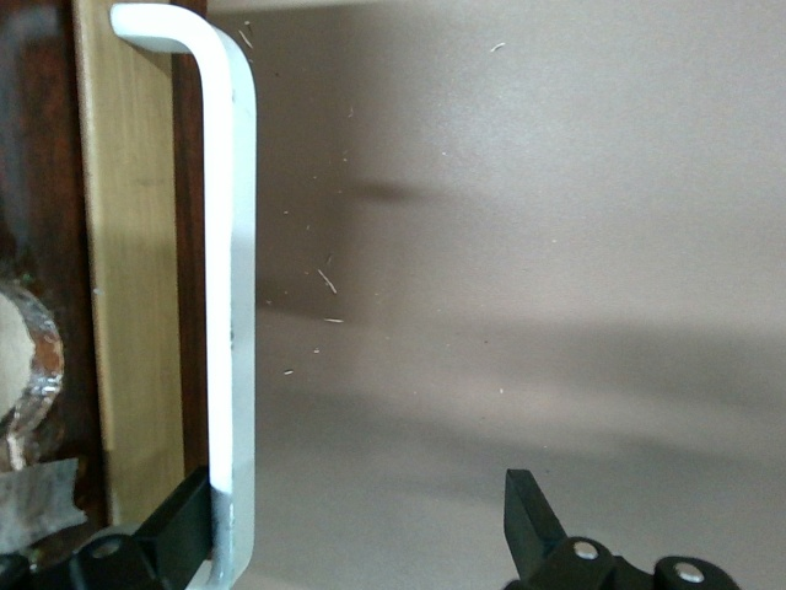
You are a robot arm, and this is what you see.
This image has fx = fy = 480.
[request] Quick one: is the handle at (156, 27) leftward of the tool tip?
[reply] Yes.
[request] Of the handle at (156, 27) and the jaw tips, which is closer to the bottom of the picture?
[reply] The jaw tips.
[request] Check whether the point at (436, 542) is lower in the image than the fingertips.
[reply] Yes.
